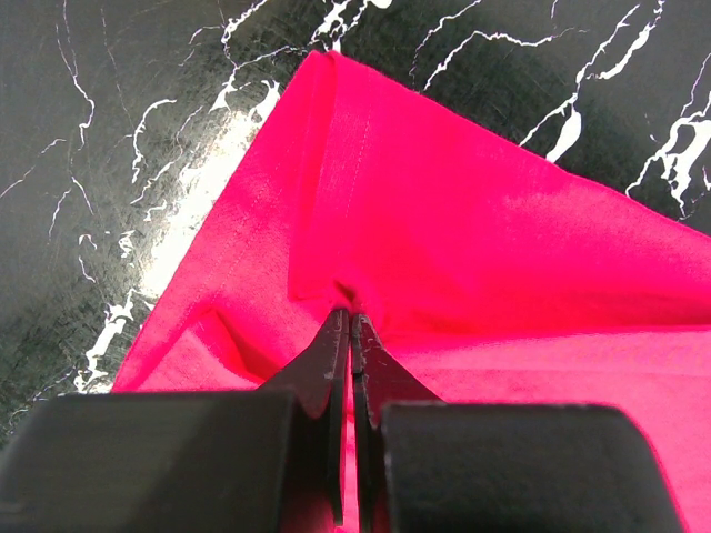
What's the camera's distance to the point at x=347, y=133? 17.9 cm
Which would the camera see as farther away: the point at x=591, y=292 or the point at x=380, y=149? the point at x=591, y=292
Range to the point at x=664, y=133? 19.0 cm
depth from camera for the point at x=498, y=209 19.6 cm
